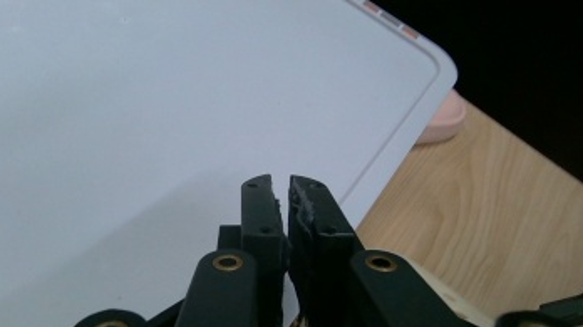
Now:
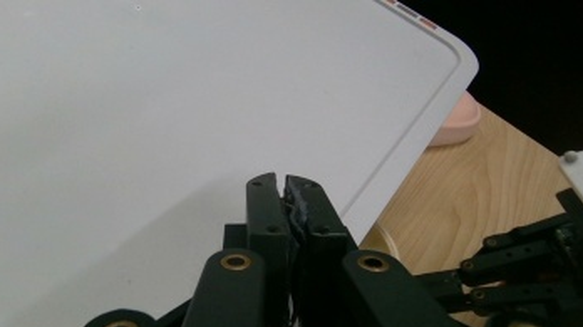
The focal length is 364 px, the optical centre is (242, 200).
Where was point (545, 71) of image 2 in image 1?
[529, 68]
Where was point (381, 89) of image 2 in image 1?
[362, 102]
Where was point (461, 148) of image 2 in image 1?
[446, 145]
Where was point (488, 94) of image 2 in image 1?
[474, 90]
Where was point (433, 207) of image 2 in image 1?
[416, 204]
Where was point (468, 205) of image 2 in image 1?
[450, 202]
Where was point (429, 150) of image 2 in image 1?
[415, 148]
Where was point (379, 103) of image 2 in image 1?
[360, 116]
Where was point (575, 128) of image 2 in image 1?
[556, 124]
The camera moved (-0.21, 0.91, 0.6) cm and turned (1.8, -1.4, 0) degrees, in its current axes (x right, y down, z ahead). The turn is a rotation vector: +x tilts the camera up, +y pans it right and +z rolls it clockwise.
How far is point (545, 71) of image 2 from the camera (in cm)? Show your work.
In image 1: (529, 68)
Lens distortion: small
With the camera's turn undone = (529, 68) rotated by (-1.8, 1.4, 0) degrees = (540, 78)
Parallax in y = 78 - 71 = 7 px, too small to triangulate
Depth: about 55.7 cm
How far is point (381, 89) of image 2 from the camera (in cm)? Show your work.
In image 1: (362, 102)
Lens distortion: small
With the camera's turn undone = (362, 102) rotated by (-1.8, 1.4, 0) degrees = (371, 113)
Parallax in y = 113 - 89 = 24 px
Pixels from centre = 113 - 200 = -87 px
Depth = (focal length * move down - pixels from centre * move ahead) / parallax = (364 * 0.91 - (-87) * 0.6) / 24 = (331.24 - (-52.2)) / 24 = 383.44 / 24 = 16.0 cm
